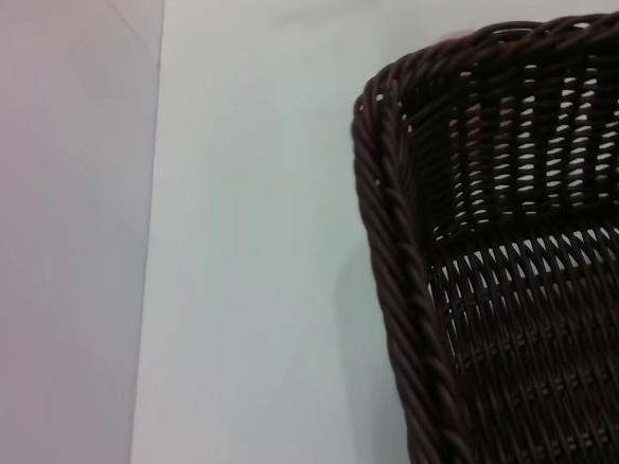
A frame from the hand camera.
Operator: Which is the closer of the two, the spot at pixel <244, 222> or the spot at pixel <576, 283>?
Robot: The spot at pixel <576, 283>
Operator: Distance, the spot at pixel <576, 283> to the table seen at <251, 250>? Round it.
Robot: ~21 centimeters
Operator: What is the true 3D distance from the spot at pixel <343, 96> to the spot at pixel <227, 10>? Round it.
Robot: ~16 centimeters
